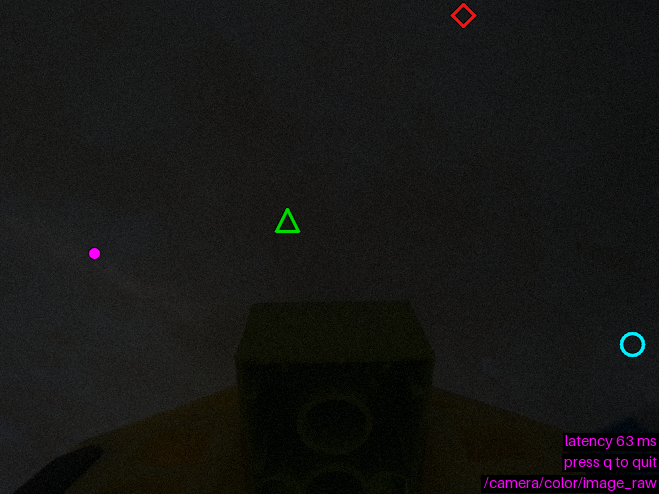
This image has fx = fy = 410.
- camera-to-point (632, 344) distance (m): 0.126
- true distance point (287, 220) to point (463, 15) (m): 0.064
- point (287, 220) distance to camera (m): 0.104
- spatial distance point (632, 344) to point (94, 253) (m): 0.160
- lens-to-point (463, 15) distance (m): 0.094
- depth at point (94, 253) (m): 0.102
